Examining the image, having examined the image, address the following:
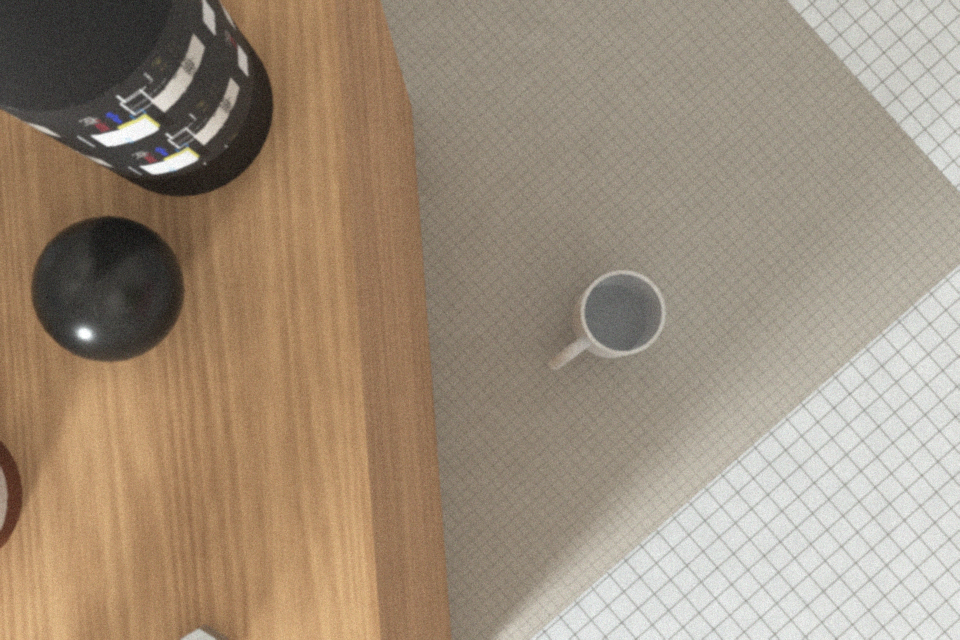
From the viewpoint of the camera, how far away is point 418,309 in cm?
90.0

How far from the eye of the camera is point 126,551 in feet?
1.548

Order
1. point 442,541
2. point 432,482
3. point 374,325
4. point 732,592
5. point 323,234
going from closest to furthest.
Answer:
point 323,234
point 374,325
point 432,482
point 442,541
point 732,592

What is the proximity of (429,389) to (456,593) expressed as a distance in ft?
0.613

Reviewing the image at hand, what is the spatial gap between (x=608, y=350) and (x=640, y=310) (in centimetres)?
10.9

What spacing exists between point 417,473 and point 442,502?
0.271 metres

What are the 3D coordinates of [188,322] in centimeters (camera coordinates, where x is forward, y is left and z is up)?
(47.7, 12.0, -0.1)

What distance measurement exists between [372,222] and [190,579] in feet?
0.643

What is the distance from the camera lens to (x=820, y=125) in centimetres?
103.0

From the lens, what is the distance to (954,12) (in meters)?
1.911

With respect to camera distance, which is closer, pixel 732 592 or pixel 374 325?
pixel 374 325

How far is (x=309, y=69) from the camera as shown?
0.482 metres

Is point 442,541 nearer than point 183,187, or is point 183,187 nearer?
point 183,187

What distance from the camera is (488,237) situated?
3.371ft

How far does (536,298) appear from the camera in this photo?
1.024 meters

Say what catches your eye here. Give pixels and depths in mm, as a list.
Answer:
- mug [615,317]: 1018 mm

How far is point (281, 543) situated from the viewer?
0.471 m

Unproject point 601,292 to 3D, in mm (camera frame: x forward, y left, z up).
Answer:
(1020, -107, 24)
